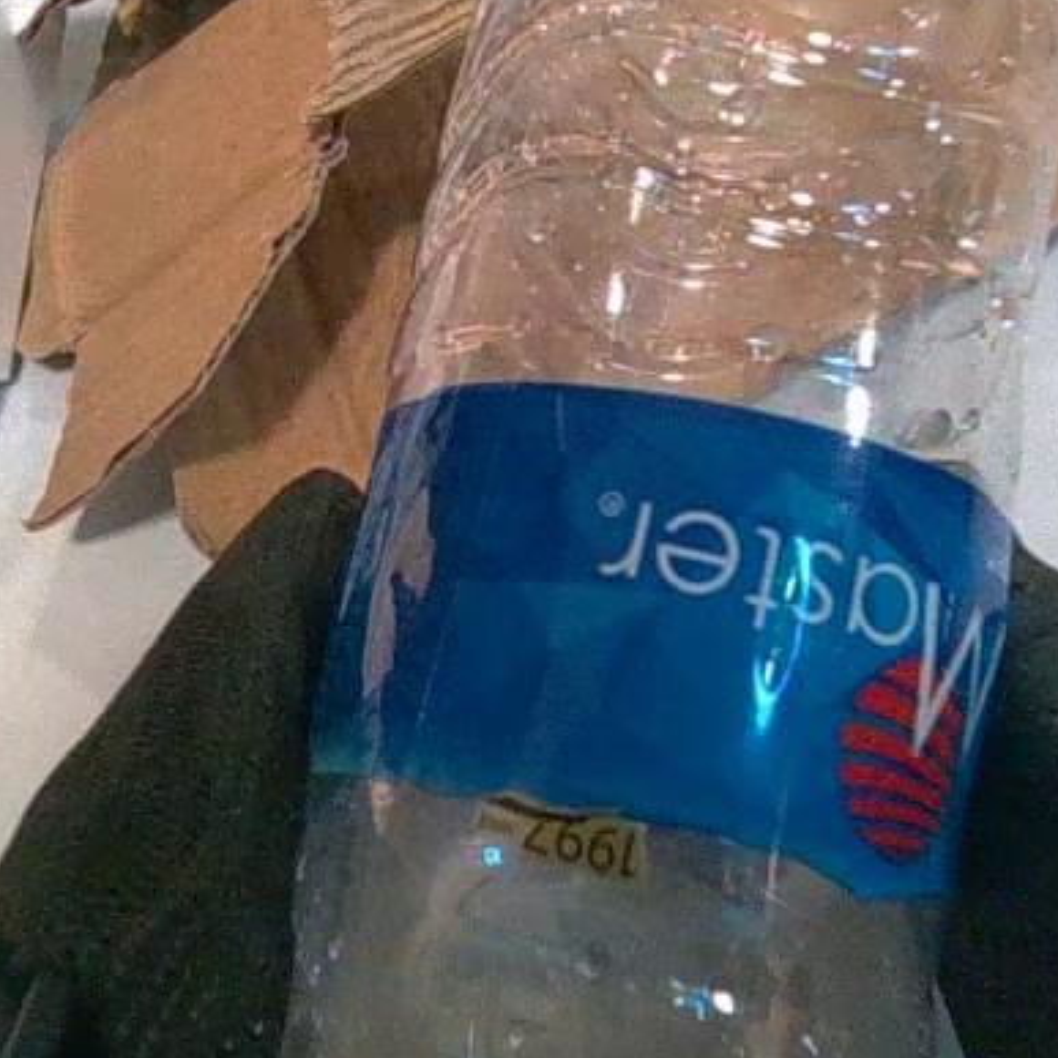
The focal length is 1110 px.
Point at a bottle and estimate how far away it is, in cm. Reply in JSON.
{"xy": [657, 695], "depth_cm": 6.5}
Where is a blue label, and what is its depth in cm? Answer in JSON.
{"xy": [632, 602], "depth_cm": 6.6}
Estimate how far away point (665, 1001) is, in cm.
6.5
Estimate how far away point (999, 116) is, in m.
0.090
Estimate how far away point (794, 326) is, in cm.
7.6
